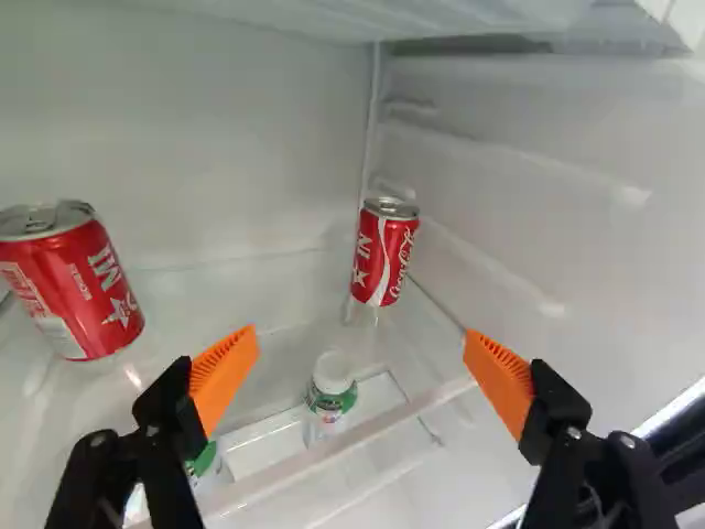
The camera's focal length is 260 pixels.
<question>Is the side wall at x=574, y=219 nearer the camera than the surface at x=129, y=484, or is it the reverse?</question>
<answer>surface at x=129, y=484</answer>
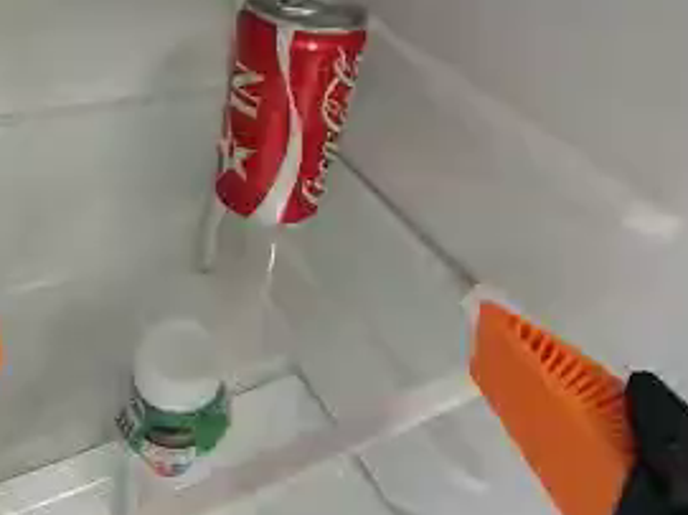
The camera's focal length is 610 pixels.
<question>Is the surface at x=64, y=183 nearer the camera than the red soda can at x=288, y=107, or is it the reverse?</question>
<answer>red soda can at x=288, y=107</answer>
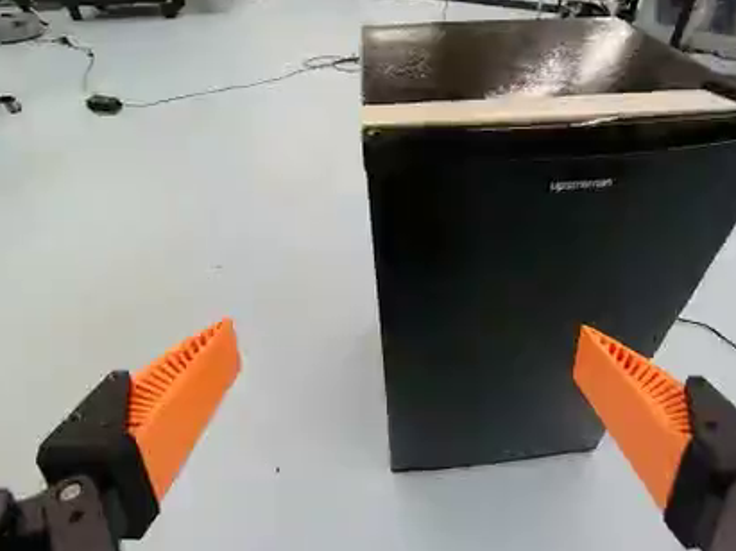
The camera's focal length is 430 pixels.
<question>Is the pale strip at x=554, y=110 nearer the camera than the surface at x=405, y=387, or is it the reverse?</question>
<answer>pale strip at x=554, y=110</answer>
